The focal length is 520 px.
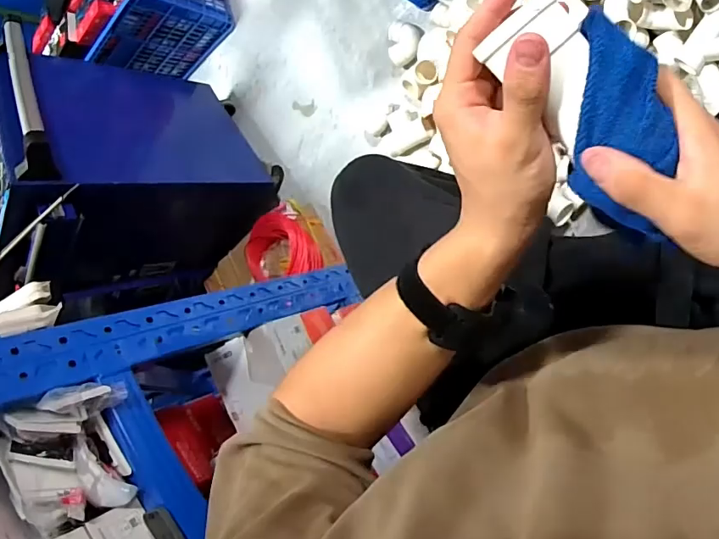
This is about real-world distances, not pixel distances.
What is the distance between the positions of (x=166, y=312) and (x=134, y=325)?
0.068 m

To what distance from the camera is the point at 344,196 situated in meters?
0.712

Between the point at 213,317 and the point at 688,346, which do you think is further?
the point at 213,317

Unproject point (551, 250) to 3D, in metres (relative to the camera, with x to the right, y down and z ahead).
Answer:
(0.199, -0.018, 0.516)

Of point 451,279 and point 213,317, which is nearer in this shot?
point 451,279

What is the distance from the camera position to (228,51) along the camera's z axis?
155.8 cm

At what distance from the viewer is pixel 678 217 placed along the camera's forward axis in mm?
219

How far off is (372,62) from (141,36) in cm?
74.8

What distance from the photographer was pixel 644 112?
229 millimetres

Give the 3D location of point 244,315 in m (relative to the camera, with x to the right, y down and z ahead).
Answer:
(-0.201, 0.081, 0.887)

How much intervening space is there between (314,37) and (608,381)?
1268mm

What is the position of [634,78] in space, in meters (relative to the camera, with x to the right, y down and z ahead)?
(0.140, -0.101, 0.233)

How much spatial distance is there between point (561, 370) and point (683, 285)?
0.130m

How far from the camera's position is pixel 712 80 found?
75.2cm

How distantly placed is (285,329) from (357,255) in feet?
0.785

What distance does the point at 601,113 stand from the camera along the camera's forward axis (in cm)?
23.3

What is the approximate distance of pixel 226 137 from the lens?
1.453 metres

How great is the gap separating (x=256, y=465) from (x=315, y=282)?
0.724 meters

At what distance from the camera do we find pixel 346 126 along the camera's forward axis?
132.5 cm

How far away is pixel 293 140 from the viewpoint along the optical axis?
144.5 centimetres
